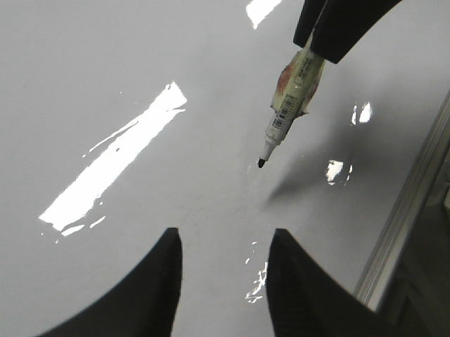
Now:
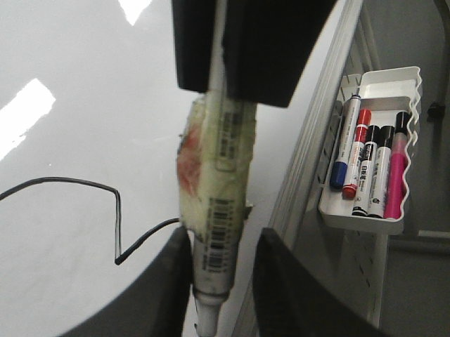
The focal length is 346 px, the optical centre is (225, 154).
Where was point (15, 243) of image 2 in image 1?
[227, 184]
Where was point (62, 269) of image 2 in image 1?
[254, 205]
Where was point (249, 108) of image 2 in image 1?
moved
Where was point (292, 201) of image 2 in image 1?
[421, 182]
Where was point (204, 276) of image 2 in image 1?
moved
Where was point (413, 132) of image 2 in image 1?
out of view
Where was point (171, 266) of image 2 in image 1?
on the gripper
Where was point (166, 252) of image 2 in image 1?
on the gripper
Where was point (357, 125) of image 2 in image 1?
out of view
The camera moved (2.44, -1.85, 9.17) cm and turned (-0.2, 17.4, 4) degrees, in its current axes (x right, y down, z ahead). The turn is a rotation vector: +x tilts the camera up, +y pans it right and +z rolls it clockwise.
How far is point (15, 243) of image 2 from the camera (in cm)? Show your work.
Match in image 1: (227, 184)
Lens distortion: small
With the camera's turn undone = (227, 184) rotated by (0.2, -17.4, -4) degrees = (121, 188)
Parallax in x = 121 - 15 = 106 px
Pixels from centre = 121 - 225 = -104 px
Depth = (focal length × move right - pixels from centre × move ahead) / parallax = (346 × 2.44 - (-104) × 9.17) / 106 = (844.24 - (-953.68)) / 106 = 1797.92 / 106 = 17.0 cm
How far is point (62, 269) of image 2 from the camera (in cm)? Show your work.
Match in image 1: (254, 205)
Lens distortion: small
With the camera's turn undone = (254, 205) rotated by (0.2, -17.4, -4) degrees = (151, 206)
Parallax in x = 151 - 62 = 89 px
Pixels from centre = 151 - 225 = -74 px
Depth = (focal length × move right - pixels from centre × move ahead) / parallax = (346 × 2.44 - (-74) × 9.17) / 89 = (844.24 - (-678.58)) / 89 = 1522.82 / 89 = 17.1 cm
